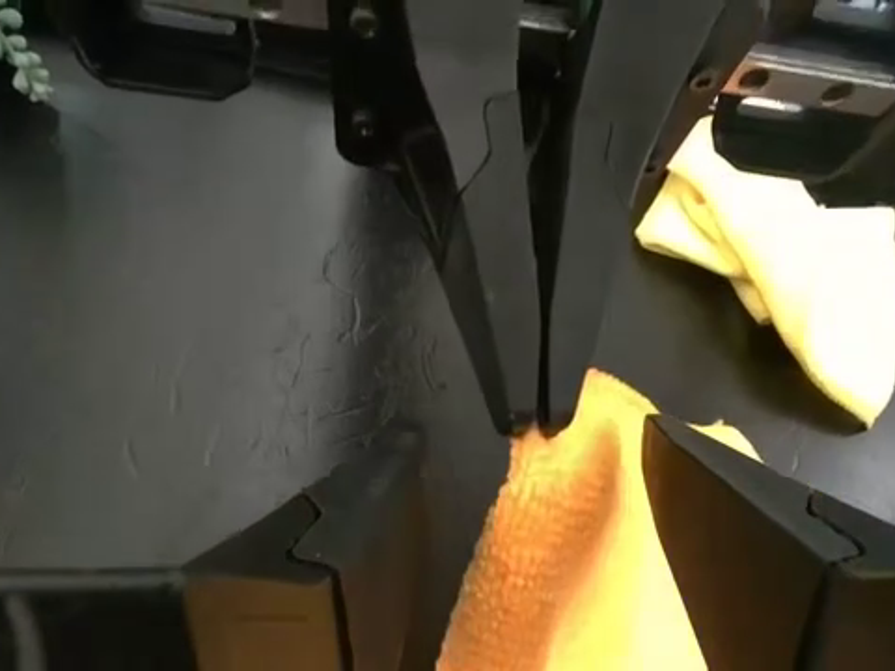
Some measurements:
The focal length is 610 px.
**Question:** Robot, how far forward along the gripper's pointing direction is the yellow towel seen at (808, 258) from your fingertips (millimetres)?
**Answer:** ~203 millimetres

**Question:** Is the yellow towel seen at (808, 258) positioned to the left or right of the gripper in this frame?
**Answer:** Right

